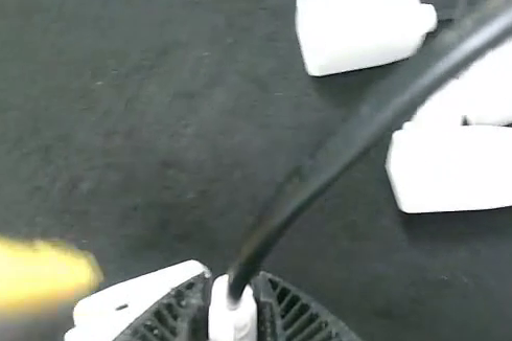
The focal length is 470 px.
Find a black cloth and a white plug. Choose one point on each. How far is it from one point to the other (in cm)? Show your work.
Black cloth: at (132, 114), depth ≈ 20.9 cm
White plug: at (362, 25), depth ≈ 19.2 cm
Gap across the image ≈ 10.3 cm
Depth gap = 20.9 − 19.2 = 1.7 cm
Straight-line distance = √(gap across the image² + depth gap²) = √(10.3² + 1.7²) = 10.4 cm
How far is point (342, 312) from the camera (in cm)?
18.2
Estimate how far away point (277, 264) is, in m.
0.19
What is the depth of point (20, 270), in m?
0.10
